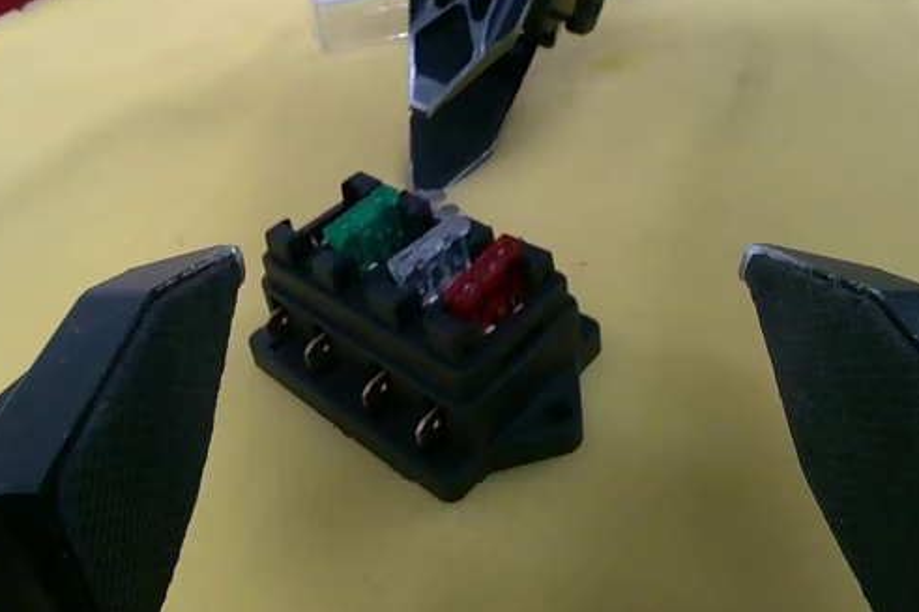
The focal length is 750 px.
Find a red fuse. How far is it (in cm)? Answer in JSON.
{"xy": [487, 292], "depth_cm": 13.8}
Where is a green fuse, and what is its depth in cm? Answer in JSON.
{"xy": [367, 233], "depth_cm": 15.5}
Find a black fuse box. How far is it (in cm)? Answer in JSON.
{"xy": [453, 380], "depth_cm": 13.3}
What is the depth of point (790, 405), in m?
0.09
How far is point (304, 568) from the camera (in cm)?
13.1
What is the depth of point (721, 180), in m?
0.21
